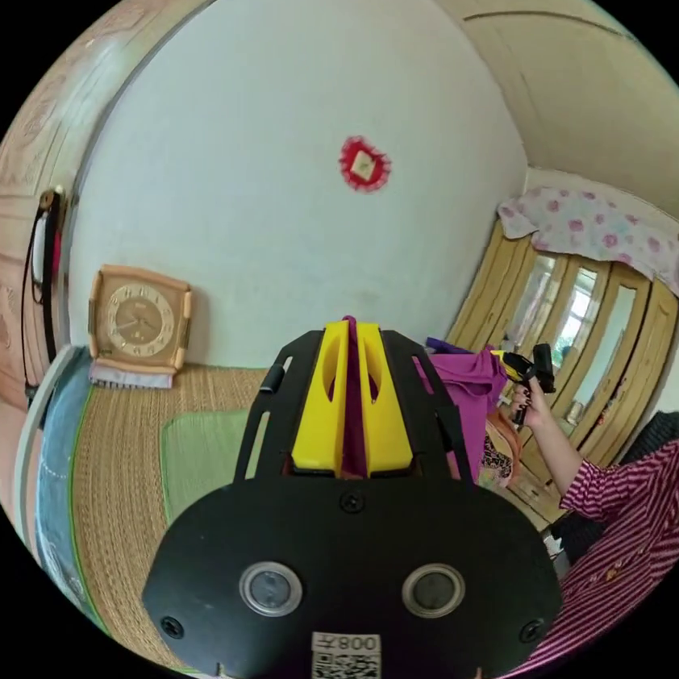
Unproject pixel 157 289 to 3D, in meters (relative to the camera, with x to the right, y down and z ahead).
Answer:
(-0.703, -0.181, 0.701)

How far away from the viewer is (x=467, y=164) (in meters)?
1.25

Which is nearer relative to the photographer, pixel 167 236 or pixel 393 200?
pixel 167 236

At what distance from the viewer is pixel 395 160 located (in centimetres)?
101.1

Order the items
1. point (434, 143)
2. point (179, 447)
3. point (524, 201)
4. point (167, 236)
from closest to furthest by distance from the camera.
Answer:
point (179, 447), point (167, 236), point (434, 143), point (524, 201)

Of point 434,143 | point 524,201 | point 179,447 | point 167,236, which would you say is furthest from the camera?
point 524,201

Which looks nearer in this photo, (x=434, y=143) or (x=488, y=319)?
(x=434, y=143)

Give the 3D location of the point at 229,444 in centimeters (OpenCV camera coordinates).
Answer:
(-35.3, 33.5, 63.7)

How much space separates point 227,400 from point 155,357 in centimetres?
35.8

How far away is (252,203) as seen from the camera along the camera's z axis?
2.629 feet

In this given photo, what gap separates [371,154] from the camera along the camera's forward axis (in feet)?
3.07

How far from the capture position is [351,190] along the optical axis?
0.99 meters

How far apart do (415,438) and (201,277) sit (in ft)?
3.32

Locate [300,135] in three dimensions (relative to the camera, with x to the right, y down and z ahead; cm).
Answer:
(-18.9, -88.7, 74.0)

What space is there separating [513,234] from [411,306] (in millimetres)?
1253

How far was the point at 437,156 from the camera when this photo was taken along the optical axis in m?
1.11

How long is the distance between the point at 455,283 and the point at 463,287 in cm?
16.8

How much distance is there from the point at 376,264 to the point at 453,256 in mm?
805

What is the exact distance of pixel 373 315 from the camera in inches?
57.26

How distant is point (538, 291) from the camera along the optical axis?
1.36 metres

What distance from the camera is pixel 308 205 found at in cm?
92.7

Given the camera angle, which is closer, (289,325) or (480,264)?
(289,325)

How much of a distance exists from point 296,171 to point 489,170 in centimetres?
177.9
